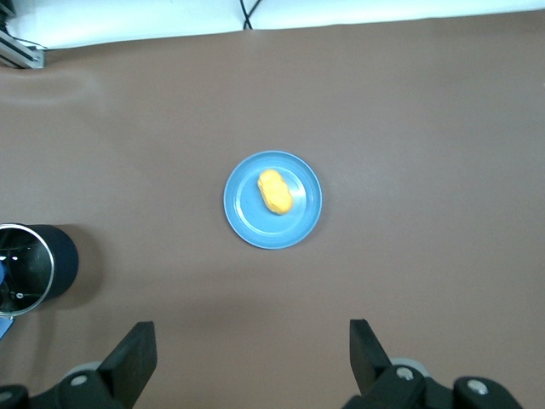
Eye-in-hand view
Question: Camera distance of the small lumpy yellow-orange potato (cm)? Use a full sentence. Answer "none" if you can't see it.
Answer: As far as I can tell, the small lumpy yellow-orange potato is 63.3 cm from the camera.

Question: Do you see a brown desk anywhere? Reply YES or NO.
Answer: YES

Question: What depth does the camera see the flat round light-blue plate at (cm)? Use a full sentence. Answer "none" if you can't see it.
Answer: From the viewpoint of this photo, the flat round light-blue plate is 67.5 cm away.

